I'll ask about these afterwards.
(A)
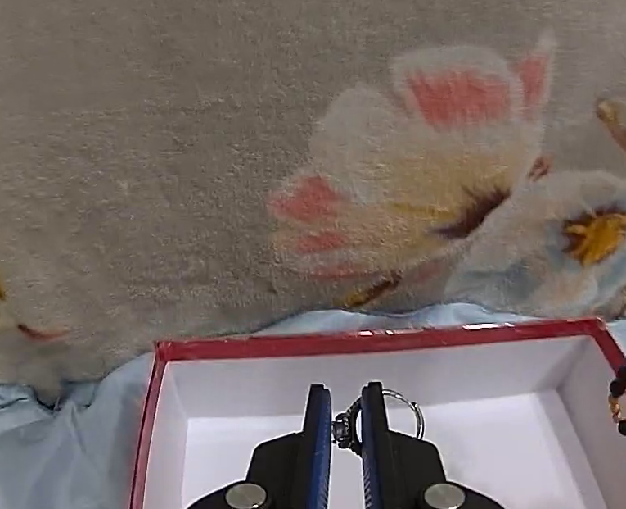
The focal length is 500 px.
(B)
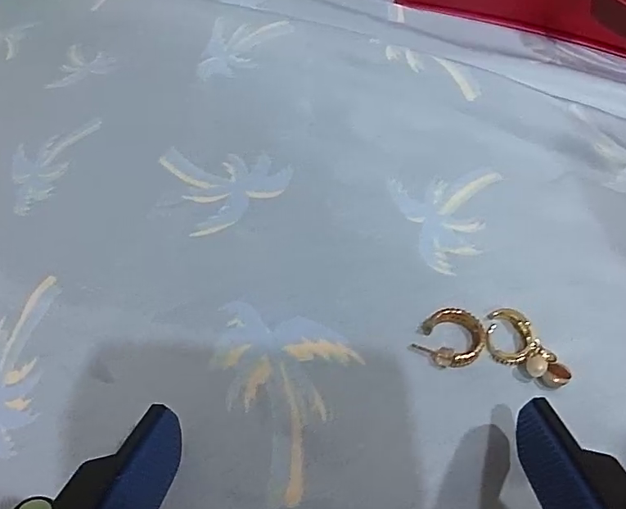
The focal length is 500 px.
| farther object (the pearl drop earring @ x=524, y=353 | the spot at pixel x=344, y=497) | The pearl drop earring @ x=524, y=353. |
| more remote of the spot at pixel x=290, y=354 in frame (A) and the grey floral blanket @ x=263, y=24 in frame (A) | The spot at pixel x=290, y=354 in frame (A). |
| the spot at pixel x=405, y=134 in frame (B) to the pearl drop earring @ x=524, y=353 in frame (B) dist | 0.10 meters. |
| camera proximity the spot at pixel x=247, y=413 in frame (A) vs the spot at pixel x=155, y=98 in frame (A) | The spot at pixel x=155, y=98 in frame (A). |
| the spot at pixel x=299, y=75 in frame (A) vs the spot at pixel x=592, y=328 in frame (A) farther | The spot at pixel x=592, y=328 in frame (A). |
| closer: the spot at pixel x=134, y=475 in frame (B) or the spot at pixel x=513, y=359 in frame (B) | The spot at pixel x=134, y=475 in frame (B). |
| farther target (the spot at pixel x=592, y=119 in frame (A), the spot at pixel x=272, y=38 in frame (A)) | The spot at pixel x=592, y=119 in frame (A). |
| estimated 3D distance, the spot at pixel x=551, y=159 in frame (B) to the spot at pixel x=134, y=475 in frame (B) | 0.18 meters. |
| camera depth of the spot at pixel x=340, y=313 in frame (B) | 0.14 meters. |
